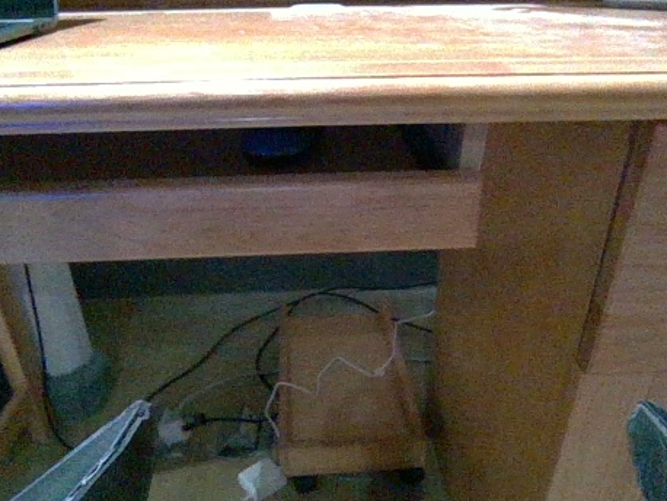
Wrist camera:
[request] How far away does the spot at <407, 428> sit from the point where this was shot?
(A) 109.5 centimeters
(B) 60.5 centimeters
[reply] A
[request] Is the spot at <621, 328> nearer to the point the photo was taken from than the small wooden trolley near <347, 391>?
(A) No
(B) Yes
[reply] B
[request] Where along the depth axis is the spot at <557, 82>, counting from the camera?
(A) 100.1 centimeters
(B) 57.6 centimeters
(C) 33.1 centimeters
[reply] C
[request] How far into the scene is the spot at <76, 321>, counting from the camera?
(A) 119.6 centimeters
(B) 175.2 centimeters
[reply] A
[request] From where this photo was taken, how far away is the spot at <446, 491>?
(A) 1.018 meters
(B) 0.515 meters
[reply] A
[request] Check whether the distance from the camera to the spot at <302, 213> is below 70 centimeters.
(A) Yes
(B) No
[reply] A
